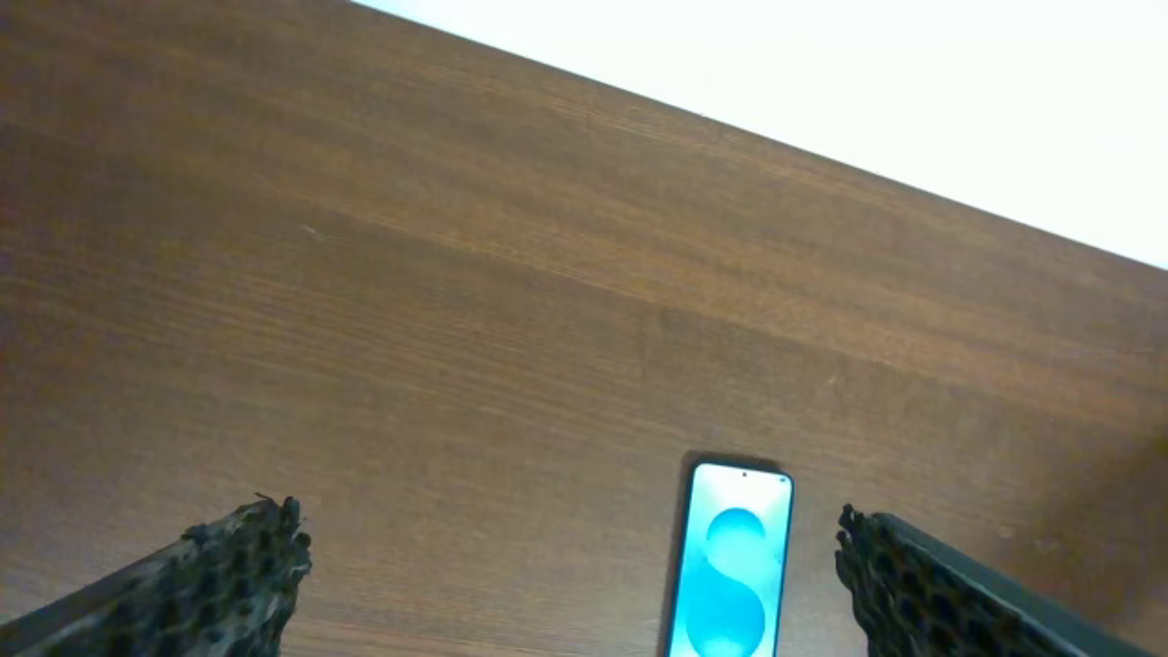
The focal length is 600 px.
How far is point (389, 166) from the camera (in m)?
0.402
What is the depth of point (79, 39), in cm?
37.5
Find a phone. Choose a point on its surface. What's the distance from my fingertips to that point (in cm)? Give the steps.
Where the fingertips would meet: at (579, 539), depth ≈ 9.5 cm
Phone: at (740, 495), depth ≈ 41.1 cm
Ahead = object depth - fingertip depth = 41.1 - 9.5 = 31.6 cm
Right of the fingertips ≈ 10.8 cm
Down from the fingertips ≈ 8.1 cm
Straight-line distance = sqrt(ahead^2 + right^2 + down^2) = sqrt(31.6^2 + 10.8^2 + 8.1^2) = 34.4 cm
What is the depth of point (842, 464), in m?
0.438
